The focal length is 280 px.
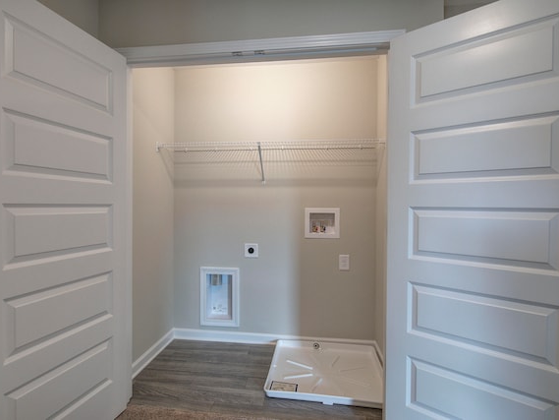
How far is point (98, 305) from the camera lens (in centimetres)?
144

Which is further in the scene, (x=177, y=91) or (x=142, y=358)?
(x=177, y=91)

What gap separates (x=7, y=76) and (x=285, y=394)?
2.19 meters

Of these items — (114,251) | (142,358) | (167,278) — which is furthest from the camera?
(167,278)

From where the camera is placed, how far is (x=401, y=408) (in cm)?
144

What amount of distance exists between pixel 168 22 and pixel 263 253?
1867 mm

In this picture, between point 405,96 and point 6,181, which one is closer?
point 6,181

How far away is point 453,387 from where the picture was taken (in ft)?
4.28

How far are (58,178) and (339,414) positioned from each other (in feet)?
6.61

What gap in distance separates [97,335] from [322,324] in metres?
1.79

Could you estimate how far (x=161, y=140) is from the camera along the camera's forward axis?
2.45 metres

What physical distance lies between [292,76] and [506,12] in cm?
164

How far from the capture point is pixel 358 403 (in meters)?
1.81

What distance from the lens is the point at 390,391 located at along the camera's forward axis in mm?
1472

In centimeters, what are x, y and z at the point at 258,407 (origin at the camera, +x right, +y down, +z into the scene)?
(-13, 124, 176)

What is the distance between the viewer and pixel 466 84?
1.26 meters

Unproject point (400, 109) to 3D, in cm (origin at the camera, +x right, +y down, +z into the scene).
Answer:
(60, -50, 142)

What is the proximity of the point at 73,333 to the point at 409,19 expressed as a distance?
235cm

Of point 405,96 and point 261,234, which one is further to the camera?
point 261,234

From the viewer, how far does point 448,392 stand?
132 centimetres

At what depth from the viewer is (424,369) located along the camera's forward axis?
138 cm

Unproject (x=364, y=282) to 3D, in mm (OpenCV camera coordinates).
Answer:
(753, 643, 2512)

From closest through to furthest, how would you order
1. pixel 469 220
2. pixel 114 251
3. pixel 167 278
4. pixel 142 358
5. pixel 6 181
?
pixel 6 181, pixel 469 220, pixel 114 251, pixel 142 358, pixel 167 278
